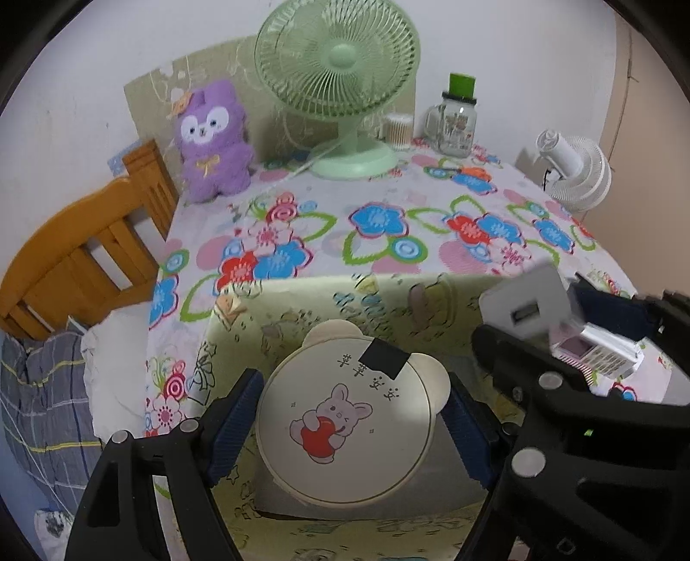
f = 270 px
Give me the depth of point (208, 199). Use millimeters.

I'd estimate 412 millimeters.

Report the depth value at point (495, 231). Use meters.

Maybe 0.325 meters.

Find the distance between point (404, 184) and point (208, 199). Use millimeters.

My estimate is 348 millimeters.

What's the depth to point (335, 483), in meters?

Somewhere near 0.081 meters.

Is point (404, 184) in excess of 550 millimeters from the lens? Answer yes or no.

no

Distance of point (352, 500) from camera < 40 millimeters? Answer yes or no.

no

